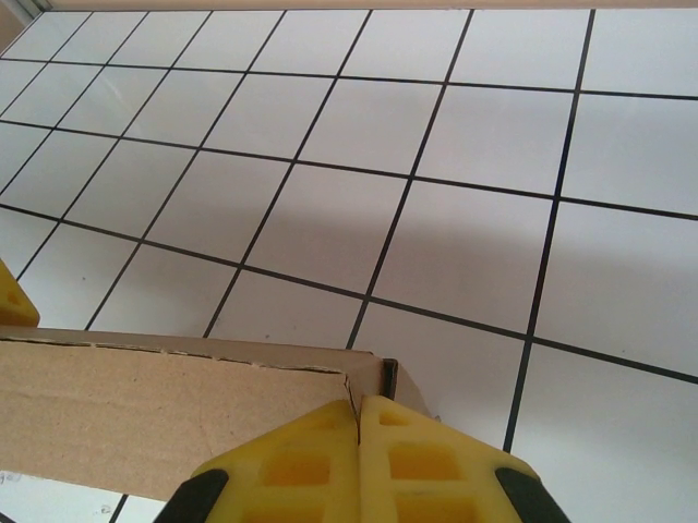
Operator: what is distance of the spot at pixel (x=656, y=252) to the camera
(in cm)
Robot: It's roughly 25.1cm from the lens.
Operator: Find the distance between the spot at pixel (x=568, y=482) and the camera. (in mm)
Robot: Maybe 208mm.
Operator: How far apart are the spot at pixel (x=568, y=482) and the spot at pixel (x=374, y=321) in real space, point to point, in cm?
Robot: It comes to 13.1cm.
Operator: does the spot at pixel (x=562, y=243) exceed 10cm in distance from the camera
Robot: Yep
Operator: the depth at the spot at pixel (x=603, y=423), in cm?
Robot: Roughly 21.7cm from the viewpoint.
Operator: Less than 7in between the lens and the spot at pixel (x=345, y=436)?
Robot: Yep
